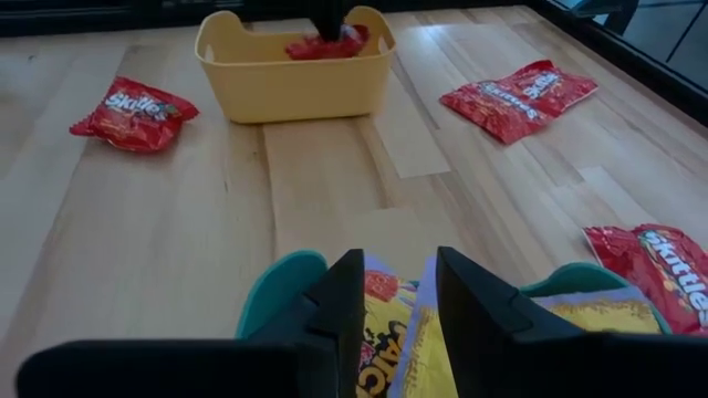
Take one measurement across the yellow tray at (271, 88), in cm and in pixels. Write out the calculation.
Actual size ≈ 13.5 cm
Edges: (204, 68), (390, 62)
Apparent size = √((390 - 204)² + (68 - 62)²) = 186 px
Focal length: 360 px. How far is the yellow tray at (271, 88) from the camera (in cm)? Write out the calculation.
Distance from the camera = focal length × actual size / apparent size = 360 × 13.5 / 186 = 26.1 cm
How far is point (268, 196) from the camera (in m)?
0.248
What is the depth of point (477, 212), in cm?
24.3
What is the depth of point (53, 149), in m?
0.274
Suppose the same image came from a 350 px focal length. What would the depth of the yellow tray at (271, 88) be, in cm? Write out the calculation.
Distance from the camera = focal length × actual size / apparent size = 350 × 13.5 / 186 = 25.4 cm
